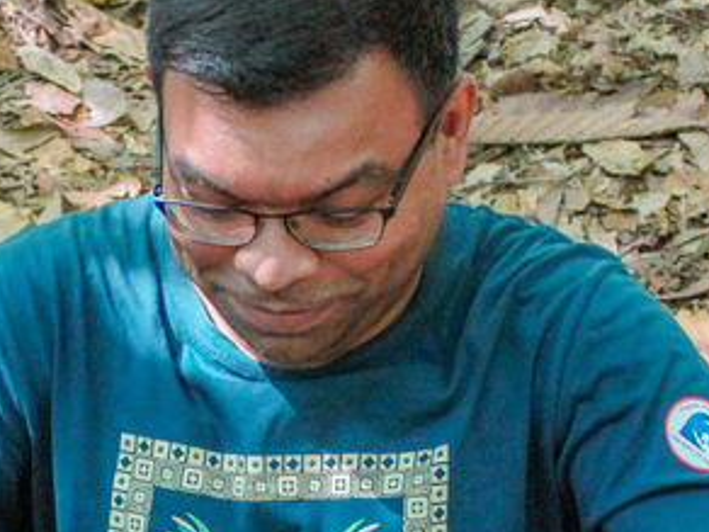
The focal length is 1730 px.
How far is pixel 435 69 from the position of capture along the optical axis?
97.8 inches

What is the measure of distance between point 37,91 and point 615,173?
1540 mm

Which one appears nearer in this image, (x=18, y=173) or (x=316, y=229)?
(x=316, y=229)

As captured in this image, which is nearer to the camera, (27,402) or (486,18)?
(27,402)

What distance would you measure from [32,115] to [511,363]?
2.30 meters

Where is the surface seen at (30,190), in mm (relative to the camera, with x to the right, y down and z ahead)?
(-824, -191, 4360)

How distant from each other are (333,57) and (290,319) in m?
0.38

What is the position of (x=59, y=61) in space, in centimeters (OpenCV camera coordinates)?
(-81, -56, 472)

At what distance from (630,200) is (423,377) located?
180 cm

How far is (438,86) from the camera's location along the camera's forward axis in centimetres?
249

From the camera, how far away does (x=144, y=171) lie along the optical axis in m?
4.43

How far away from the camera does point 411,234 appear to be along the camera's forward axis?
245 cm

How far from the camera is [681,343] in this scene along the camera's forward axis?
2620mm

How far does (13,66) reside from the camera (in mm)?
4704

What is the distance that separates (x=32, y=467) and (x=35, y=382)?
15 centimetres

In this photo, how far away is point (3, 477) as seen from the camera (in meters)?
2.67

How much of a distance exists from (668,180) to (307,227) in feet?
6.86

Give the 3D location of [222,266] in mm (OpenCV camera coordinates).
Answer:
(-186, 0, 2436)

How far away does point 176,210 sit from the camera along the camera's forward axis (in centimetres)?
243

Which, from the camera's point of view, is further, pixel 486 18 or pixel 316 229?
pixel 486 18

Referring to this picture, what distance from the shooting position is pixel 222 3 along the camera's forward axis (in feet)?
7.61
